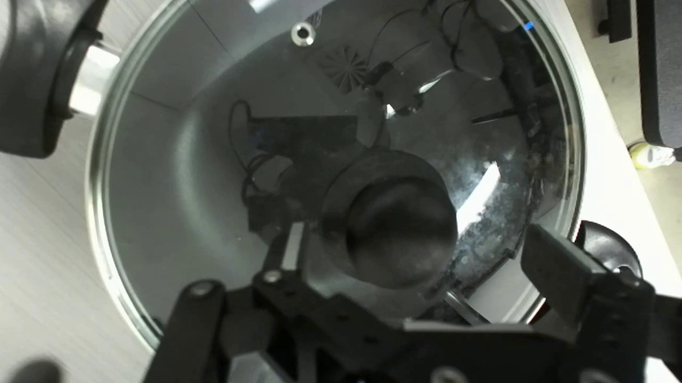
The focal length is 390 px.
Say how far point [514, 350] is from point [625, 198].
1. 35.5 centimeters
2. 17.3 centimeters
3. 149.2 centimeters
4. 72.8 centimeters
1
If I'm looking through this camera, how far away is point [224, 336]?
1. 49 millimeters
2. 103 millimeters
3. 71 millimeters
2
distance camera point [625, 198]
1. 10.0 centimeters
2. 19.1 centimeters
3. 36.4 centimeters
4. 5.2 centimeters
3
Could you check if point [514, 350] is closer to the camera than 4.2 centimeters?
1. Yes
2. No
2
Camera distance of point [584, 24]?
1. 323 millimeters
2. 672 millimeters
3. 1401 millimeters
3
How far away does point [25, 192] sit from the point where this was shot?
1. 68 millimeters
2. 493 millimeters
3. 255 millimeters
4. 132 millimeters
3
